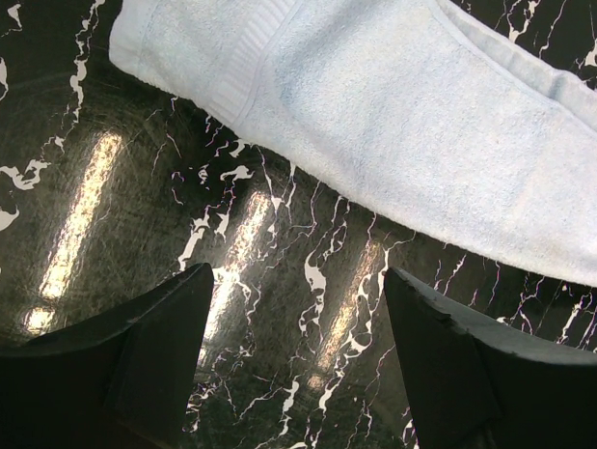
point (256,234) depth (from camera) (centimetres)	28.2
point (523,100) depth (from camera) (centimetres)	32.5
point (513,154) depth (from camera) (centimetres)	33.1
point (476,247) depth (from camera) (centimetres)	33.3
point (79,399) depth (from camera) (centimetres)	6.1
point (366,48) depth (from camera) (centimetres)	26.6
